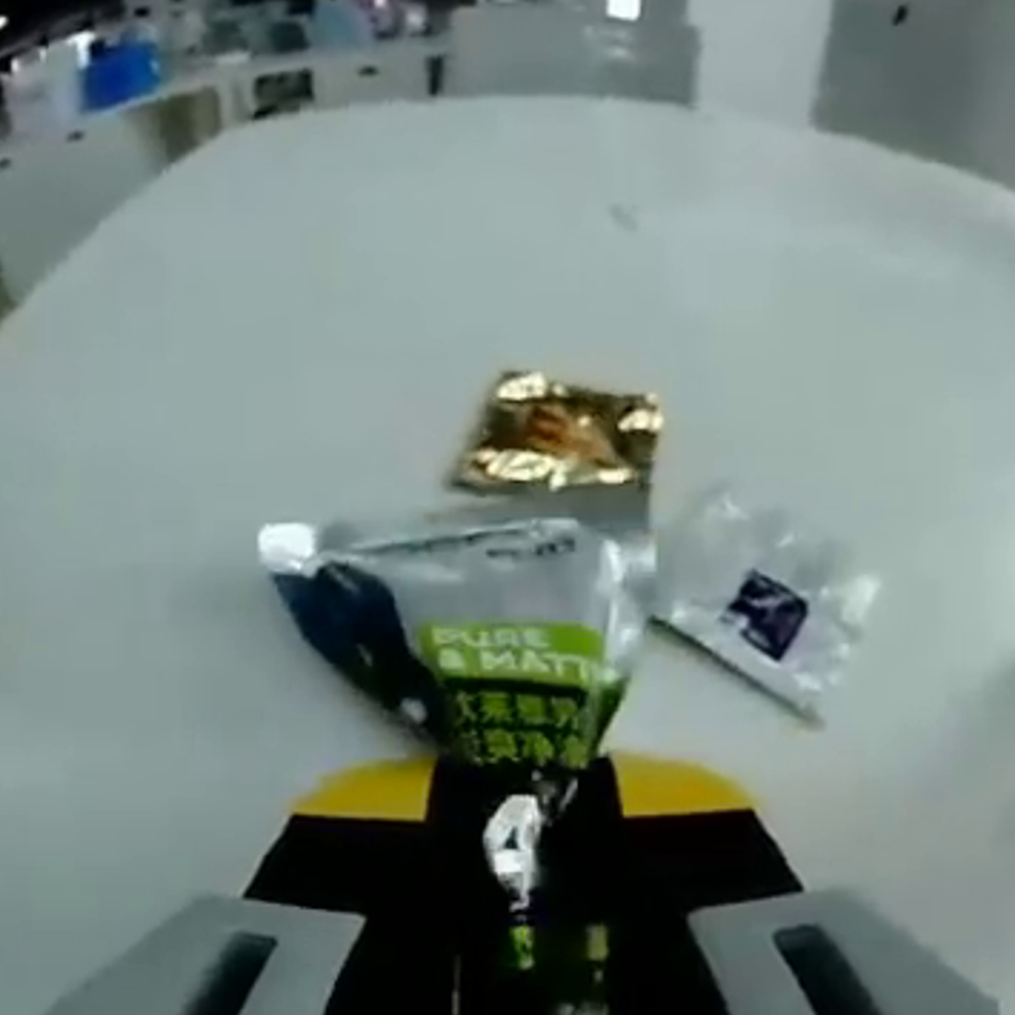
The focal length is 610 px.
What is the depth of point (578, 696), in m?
0.106
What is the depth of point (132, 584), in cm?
16.5
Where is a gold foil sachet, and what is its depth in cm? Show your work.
Pixel: (550, 433)
Edges: (476, 431), (659, 431)
Size in the image = 659 - 476 = 183 px
True size ≈ 6.5 cm
Depth = focal length * true size / size in the image = 610 * 6.5 / 183 = 21.7 cm
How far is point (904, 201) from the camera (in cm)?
50.2
